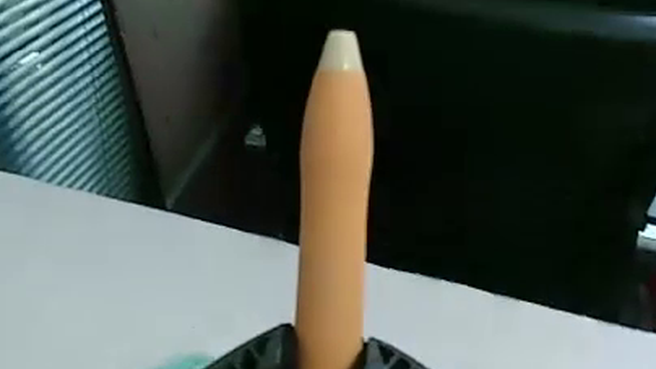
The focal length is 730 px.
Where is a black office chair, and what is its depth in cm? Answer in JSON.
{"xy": [500, 85], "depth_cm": 73.2}
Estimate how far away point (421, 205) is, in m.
0.88
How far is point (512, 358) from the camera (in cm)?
53.7
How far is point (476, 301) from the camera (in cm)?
58.3
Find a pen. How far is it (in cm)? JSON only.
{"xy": [333, 199], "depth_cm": 12.8}
